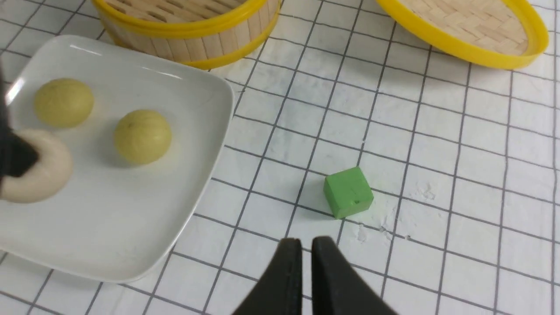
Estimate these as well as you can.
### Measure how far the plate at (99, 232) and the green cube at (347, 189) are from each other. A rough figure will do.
234 mm

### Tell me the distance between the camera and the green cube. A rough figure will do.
360 mm

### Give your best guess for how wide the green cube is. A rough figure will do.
41 mm

